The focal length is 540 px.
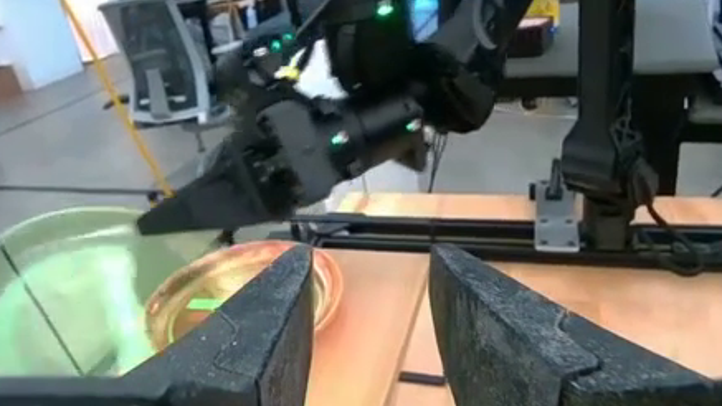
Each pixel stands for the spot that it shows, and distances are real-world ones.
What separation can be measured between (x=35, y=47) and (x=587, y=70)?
6.240m

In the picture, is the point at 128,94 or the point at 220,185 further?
the point at 128,94

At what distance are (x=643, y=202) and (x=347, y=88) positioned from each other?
1.402 feet

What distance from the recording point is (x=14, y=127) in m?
4.598

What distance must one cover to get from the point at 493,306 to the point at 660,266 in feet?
2.119

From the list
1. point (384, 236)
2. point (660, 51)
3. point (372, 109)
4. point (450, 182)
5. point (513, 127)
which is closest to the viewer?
point (372, 109)

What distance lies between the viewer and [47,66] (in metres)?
5.489

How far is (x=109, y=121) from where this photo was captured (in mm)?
4332

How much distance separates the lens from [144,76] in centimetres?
264.1

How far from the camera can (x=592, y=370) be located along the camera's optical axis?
6.1 cm

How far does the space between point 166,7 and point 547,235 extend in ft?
7.662

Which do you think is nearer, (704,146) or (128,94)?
(704,146)

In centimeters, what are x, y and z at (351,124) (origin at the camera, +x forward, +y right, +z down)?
(36.1, -0.8, -5.3)

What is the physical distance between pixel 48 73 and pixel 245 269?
245.44 inches

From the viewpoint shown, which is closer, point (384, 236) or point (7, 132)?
point (384, 236)

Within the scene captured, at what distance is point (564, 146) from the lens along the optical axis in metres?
0.626

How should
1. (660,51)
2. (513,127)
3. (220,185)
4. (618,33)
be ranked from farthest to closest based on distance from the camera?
(513,127)
(660,51)
(618,33)
(220,185)

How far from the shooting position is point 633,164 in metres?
0.602

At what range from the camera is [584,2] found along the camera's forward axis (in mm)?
517

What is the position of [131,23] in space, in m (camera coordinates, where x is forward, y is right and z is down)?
(2.498, -1.122, -0.874)

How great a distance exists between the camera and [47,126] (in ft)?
14.805

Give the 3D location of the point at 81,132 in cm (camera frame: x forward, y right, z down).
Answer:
(416.3, -226.8, -56.9)

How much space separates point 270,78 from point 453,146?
9.092ft
